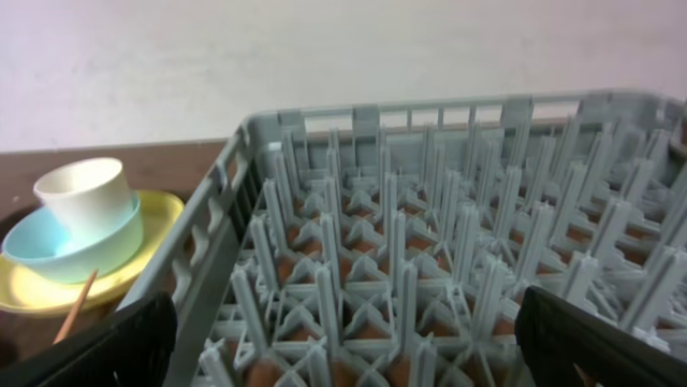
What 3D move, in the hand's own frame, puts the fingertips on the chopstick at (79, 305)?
Left 8.5 in; down 5.3 in; forward 5.8 in.
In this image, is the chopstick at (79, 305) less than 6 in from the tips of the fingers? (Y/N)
N.
